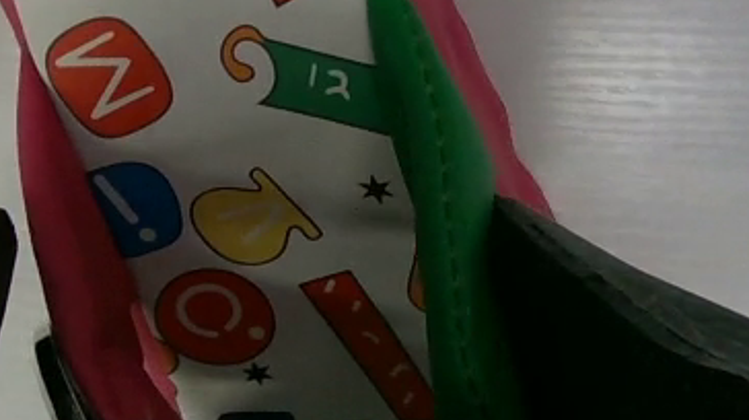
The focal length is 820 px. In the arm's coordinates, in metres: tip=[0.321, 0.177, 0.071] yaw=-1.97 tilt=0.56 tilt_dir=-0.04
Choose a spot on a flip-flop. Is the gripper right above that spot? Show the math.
Flip-flop: pixel (262, 120)
Spot straight below the gripper: (244, 220)
Error right in the image ≈ 0.006 m
Error up in the image ≈ 0.024 m
Image right, in the arm's axes = (cos(yaw), sin(yaw)) = (cos(-1.97), sin(-1.97)) = (-0.389, -0.921)
Image up, in the arm's axes = (-sin(yaw), cos(yaw)) = (0.921, -0.389)
Move = error right × image right + error up × image up = 0.006 × (-0.389, -0.921) + 0.024 × (0.921, -0.389) = (0.020, -0.015) m
Goal = tip + move = (0.321, 0.177) + (0.020, -0.015) = (0.341, 0.162) m
Length of the move = √(0.020² + (-0.015)²) = 0.025 m
Lined up (within 0.02 m)? 0.025 ≥ 0.02, so no
